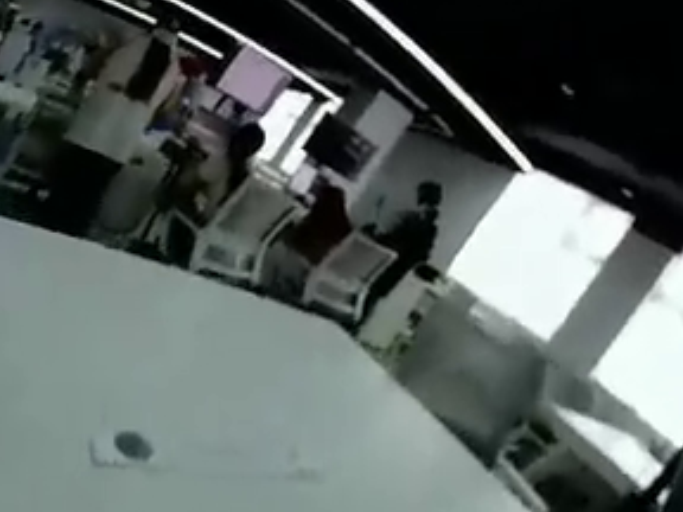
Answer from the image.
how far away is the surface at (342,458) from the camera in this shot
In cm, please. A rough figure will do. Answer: 62 cm.
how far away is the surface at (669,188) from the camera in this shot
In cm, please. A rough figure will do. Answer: 386 cm.
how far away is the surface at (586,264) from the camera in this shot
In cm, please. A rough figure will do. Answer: 472 cm.
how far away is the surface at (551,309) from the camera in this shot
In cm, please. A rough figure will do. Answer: 478 cm.
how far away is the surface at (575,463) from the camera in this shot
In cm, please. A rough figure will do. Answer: 193 cm.
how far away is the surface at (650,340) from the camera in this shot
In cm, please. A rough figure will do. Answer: 401 cm.
